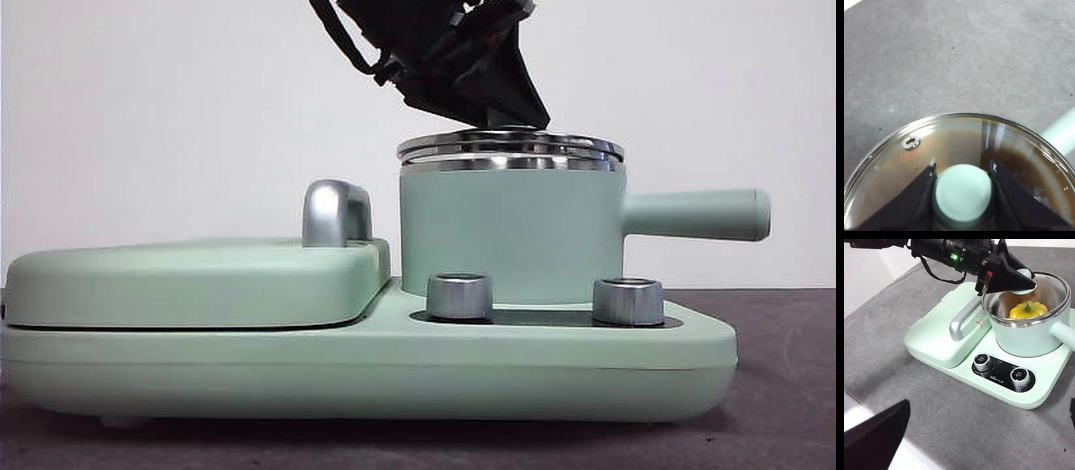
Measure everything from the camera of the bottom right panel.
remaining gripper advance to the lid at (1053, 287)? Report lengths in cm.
The lid at (1053, 287): 33.0 cm.
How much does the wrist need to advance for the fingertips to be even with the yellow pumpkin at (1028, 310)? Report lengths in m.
0.325 m in the pointing direction.
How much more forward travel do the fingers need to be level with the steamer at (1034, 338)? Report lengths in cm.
25.8 cm forward.
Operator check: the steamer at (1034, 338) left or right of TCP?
right
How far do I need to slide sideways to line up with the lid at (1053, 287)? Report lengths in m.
That's 0.122 m right.
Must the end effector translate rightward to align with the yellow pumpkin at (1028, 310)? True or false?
true
